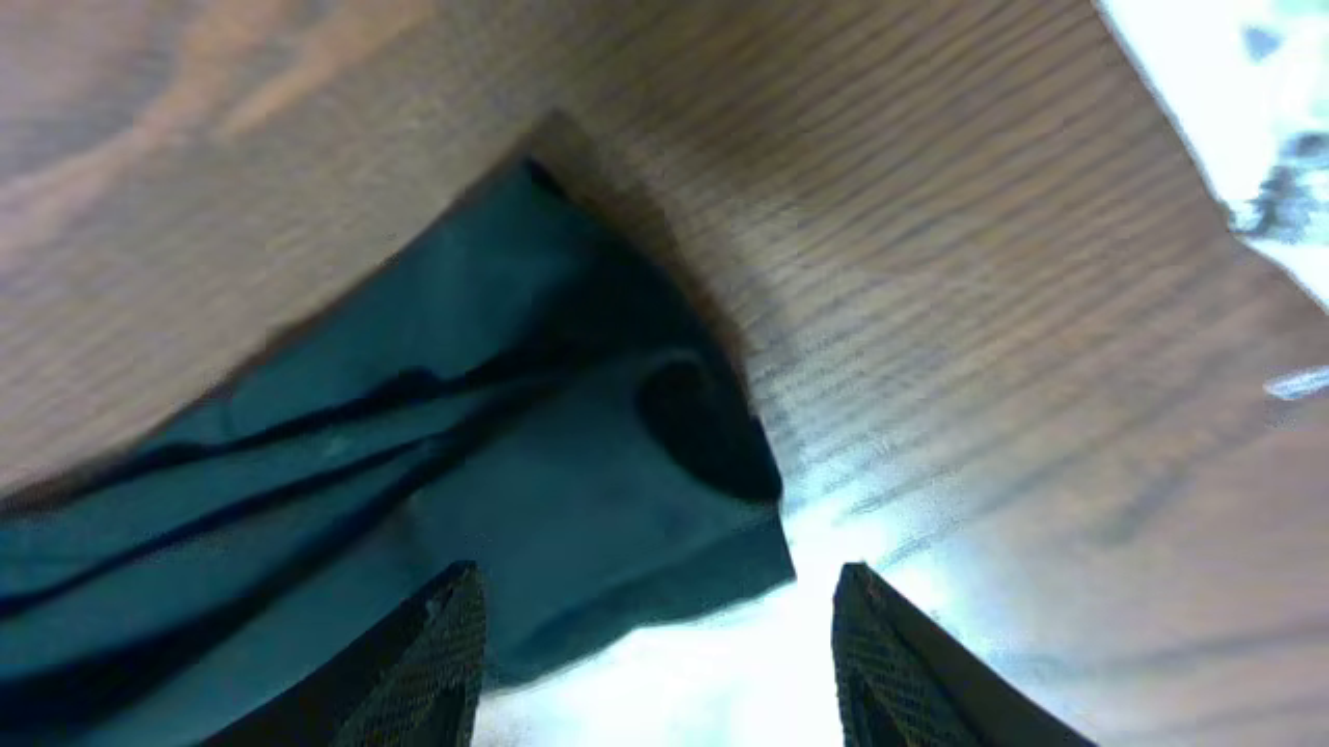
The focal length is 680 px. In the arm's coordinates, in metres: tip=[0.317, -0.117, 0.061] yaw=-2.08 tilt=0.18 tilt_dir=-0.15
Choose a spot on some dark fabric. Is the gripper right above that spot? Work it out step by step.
Dark fabric: pixel (501, 424)
Spot straight below the gripper: (678, 442)
Gap right in the picture ≈ -0.044 m
Gap up in the picture ≈ 0.002 m
Picture right, in the arm's axes = (cos(yaw), sin(yaw)) = (cos(-2.08), sin(-2.08)) = (-0.487, -0.873)
Picture up, in the arm's axes = (-sin(yaw), cos(yaw)) = (0.873, -0.487)
Move = gap right * picture right + gap up * picture up = -0.044 * (-0.487, -0.873) + 0.002 * (0.873, -0.487) = (0.023, 0.037) m
Goal = tip + move = (0.317, -0.117) + (0.023, 0.037) = (0.340, -0.080) m
Distance to move = sqrt(0.023^2 + 0.037^2) = 0.044 m
Lined up (within 0.02 m)? 0.044 >= 0.02, so no
